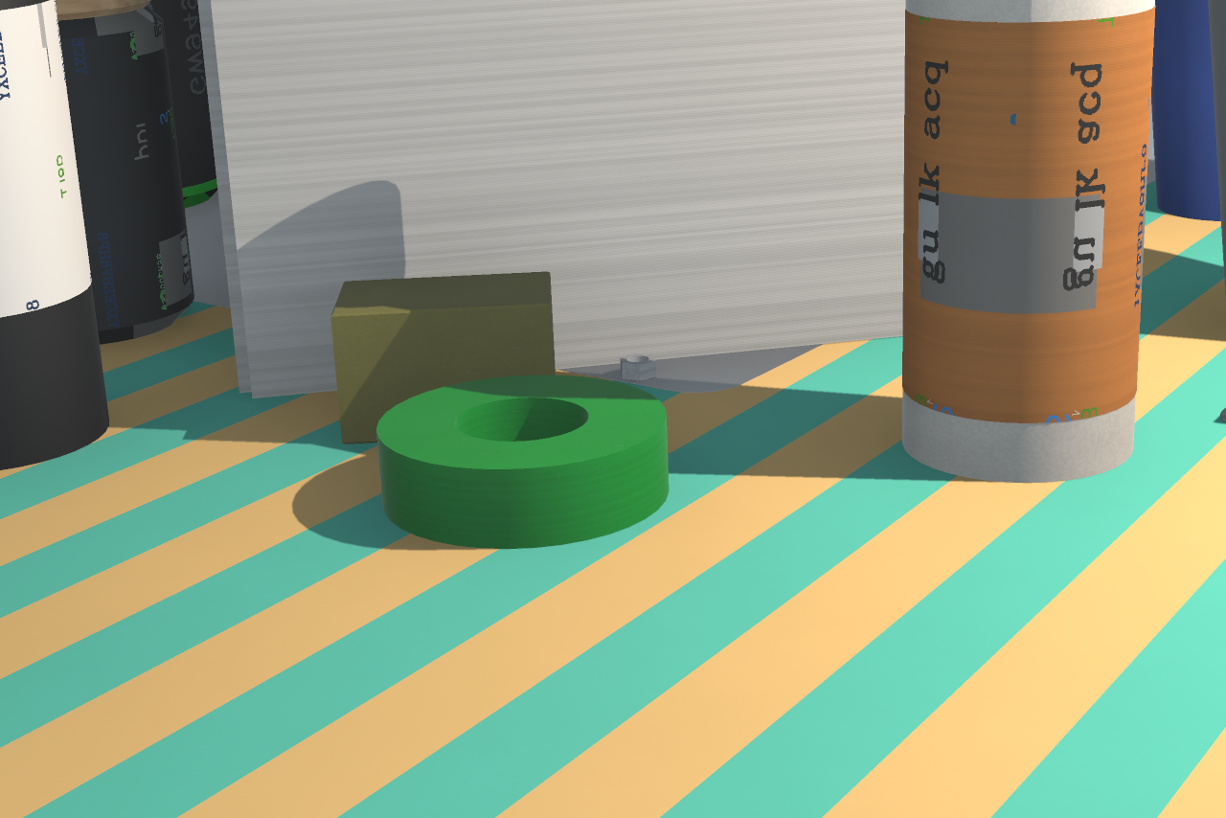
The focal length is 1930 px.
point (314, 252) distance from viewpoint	21.0in.
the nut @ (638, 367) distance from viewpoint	21.4in.
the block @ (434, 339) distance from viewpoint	19.5in.
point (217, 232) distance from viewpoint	29.3in.
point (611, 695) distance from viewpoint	14.3in.
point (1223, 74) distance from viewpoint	21.4in.
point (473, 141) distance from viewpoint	21.0in.
